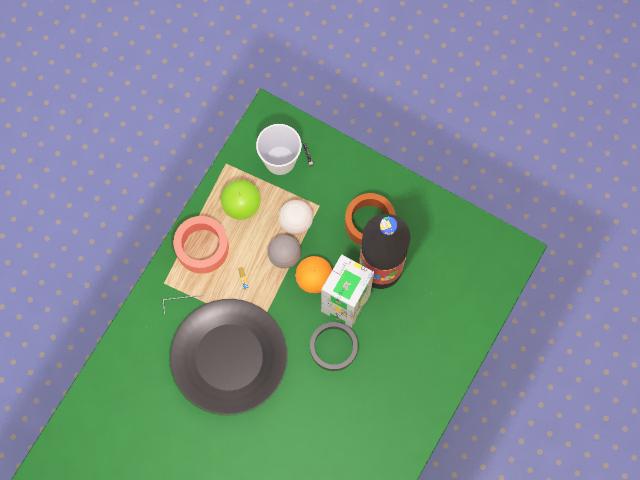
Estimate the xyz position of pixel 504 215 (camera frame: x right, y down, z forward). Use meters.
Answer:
(0.464, -0.062, 3.281)

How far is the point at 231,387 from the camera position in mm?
2546

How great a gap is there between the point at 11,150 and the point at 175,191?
43.5 cm

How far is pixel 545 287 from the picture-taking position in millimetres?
3232

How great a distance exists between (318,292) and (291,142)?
1.031ft

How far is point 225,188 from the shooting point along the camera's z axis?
2.60 meters

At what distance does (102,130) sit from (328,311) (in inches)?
41.71

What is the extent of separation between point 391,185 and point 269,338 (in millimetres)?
403

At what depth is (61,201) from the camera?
3.29m

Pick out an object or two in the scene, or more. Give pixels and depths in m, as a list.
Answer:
- plate (228,356): 2.562 m

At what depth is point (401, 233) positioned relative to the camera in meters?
2.36

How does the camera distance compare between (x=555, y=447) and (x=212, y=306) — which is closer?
(x=212, y=306)

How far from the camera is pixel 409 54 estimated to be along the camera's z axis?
3.40m

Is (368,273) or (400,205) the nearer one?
(368,273)

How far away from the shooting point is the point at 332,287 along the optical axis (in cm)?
240.6

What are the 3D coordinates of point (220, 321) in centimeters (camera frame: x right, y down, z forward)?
(-19.7, 16.1, 257.8)

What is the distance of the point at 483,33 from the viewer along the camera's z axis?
11.196ft
